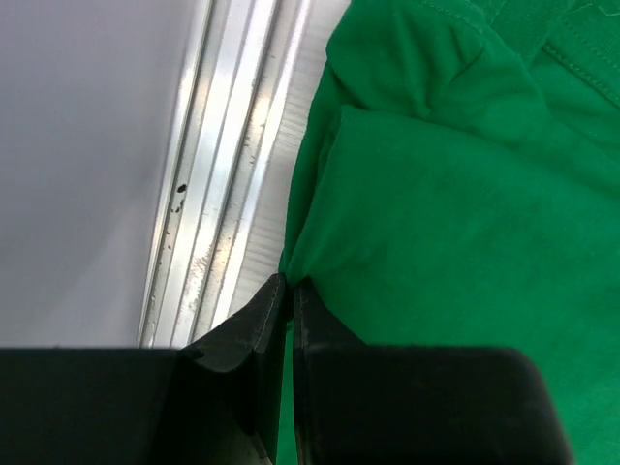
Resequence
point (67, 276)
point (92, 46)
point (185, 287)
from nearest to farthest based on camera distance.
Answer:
point (92, 46)
point (67, 276)
point (185, 287)

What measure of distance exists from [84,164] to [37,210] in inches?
1.05

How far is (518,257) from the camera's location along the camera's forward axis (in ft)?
0.514

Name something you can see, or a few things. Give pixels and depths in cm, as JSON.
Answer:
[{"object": "green cloth", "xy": [455, 223], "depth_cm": 15.3}, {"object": "metal rail", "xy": [225, 165], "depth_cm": 17.7}]

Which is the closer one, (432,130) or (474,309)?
(432,130)

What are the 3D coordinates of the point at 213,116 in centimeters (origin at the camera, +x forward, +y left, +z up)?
(17.1, 4.2, 5.5)

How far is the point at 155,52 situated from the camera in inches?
6.49

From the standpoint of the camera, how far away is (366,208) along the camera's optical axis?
0.153 m

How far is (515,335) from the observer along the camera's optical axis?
0.171 metres

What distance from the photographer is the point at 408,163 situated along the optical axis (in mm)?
147

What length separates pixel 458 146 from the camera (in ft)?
0.471

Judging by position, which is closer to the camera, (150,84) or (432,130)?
(432,130)

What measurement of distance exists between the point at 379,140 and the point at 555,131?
0.224 ft

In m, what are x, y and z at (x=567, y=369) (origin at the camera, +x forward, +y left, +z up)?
(0.174, -0.121, -0.061)

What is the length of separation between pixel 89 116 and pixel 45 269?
0.064m

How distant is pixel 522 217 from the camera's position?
0.149 meters

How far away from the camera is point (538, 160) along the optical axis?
0.147 meters

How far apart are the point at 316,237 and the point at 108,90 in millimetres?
103
